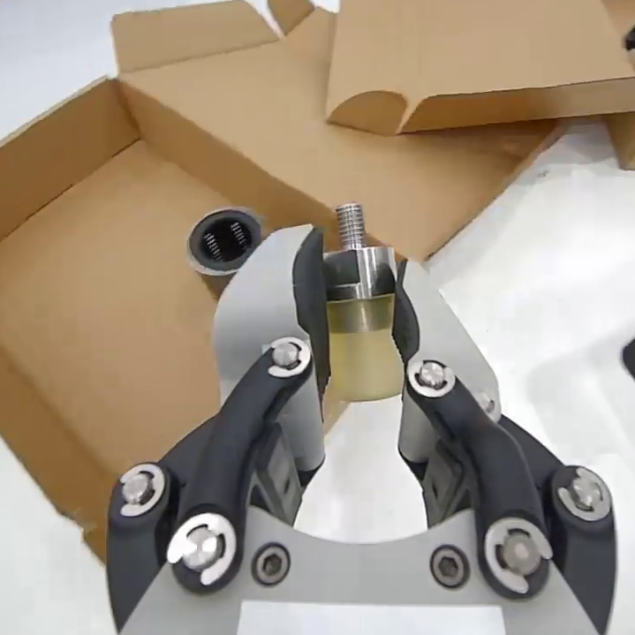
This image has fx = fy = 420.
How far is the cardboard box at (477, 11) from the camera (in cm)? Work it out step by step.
Real size ≈ 26.5 cm
Endpoints: (338, 25), (599, 0)
Size in the image = sqrt((599 - 338)^2 + (25 - 0)^2) = 262 px
Depth = focal length * real size / size in the image = 420 * 26.5 / 262 = 42.5 cm
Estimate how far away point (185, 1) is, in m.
1.633
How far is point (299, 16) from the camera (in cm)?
47.2
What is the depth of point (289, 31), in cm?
46.8
